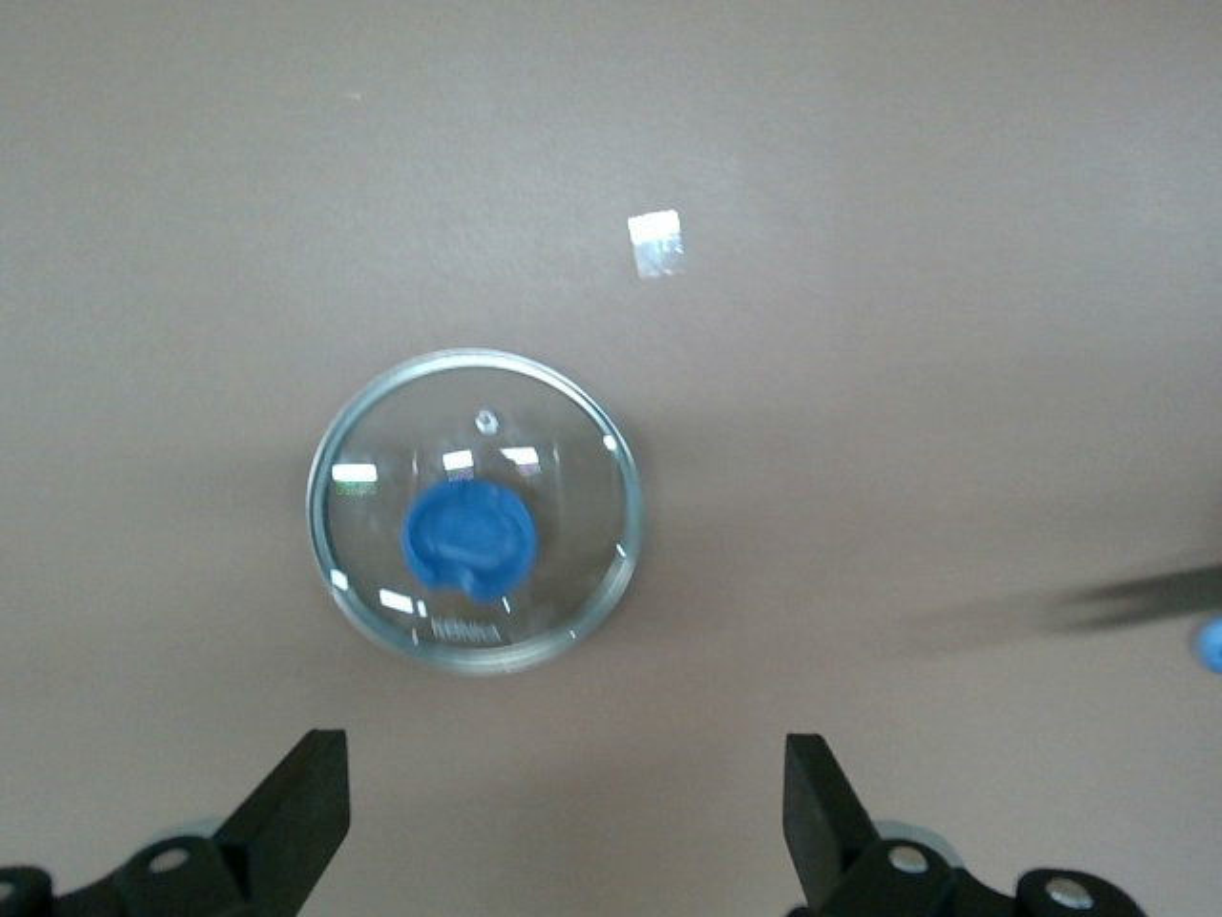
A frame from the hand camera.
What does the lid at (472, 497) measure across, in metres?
The real-world width of the lid at (472, 497) is close to 0.170 m.
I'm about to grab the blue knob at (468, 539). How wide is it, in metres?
The width of the blue knob at (468, 539) is 0.062 m.
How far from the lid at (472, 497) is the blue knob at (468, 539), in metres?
In the real scene, the blue knob at (468, 539) and the lid at (472, 497) are separated by 0.020 m, point to point.
